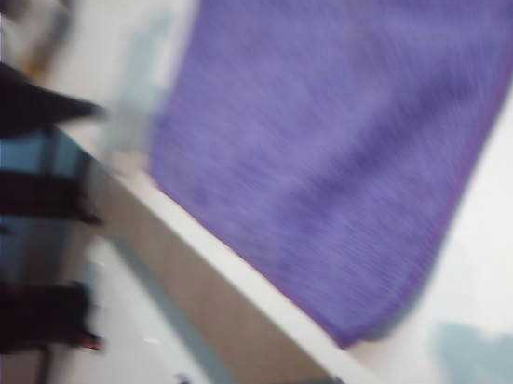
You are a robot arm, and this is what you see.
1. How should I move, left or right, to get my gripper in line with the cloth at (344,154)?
right
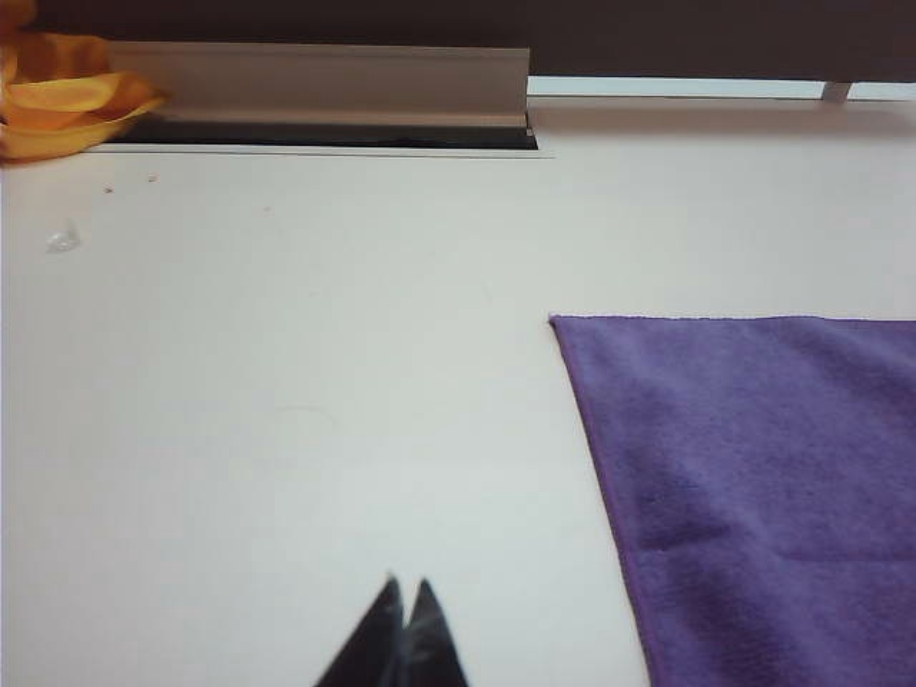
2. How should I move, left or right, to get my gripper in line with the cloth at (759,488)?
right
